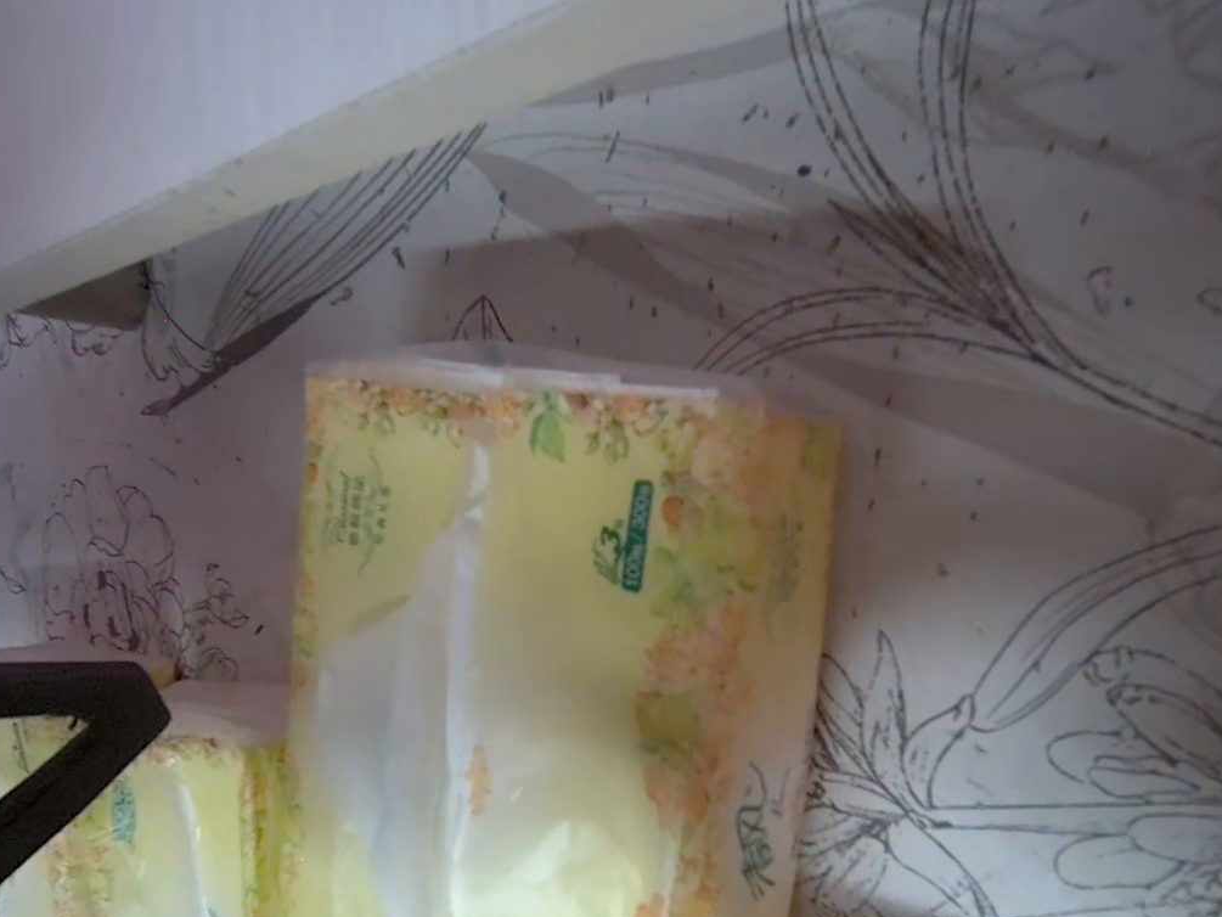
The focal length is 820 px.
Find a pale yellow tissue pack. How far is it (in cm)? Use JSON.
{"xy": [525, 879], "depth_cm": 13.1}
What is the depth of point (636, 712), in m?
0.119
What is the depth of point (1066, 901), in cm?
12.9
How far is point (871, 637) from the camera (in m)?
0.144
